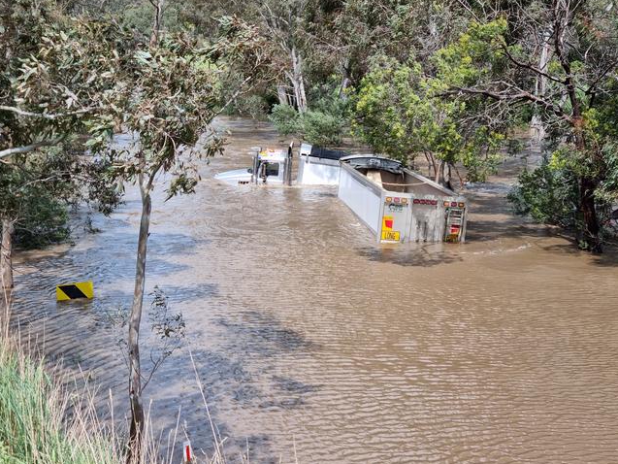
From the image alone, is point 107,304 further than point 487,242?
No

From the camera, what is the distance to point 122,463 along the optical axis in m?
6.33

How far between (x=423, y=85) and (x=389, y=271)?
4722 mm

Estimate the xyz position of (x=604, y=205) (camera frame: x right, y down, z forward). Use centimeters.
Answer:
(783, -71, 2043)

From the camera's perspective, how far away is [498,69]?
63.2 feet

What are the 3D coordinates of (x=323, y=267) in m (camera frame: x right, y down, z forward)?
(0.35, 0.85, 18.52)

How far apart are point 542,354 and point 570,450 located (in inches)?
139

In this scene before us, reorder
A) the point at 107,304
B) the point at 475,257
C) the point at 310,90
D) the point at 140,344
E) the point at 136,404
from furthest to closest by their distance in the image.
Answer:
the point at 310,90 → the point at 475,257 → the point at 107,304 → the point at 140,344 → the point at 136,404

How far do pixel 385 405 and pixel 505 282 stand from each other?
771 cm

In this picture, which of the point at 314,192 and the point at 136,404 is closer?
the point at 136,404

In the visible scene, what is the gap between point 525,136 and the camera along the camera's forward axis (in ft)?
165

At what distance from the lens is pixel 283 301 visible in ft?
50.7

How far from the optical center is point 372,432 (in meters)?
9.59

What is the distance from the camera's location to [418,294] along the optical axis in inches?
640

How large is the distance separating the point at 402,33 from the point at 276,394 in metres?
17.8

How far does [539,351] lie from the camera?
12.8m

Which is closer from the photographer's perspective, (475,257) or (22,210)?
(22,210)

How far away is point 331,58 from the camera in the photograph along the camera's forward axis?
108ft

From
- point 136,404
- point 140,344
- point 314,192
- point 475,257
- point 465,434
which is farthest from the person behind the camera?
point 314,192

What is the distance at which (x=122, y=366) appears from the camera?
11564mm

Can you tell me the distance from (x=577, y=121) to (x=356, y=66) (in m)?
17.3

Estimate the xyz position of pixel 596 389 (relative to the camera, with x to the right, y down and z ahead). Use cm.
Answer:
(416, 228, 1118)

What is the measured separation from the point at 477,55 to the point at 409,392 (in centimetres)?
1067
